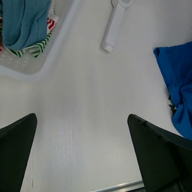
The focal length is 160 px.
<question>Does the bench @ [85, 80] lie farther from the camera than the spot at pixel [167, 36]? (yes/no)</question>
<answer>no</answer>
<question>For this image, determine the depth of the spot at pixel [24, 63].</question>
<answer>0.344 m</answer>
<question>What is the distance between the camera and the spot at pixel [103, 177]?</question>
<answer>0.381 m</answer>
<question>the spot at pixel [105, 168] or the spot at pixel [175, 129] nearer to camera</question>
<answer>the spot at pixel [105, 168]</answer>
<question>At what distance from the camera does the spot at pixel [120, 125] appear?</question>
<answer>0.425 m</answer>
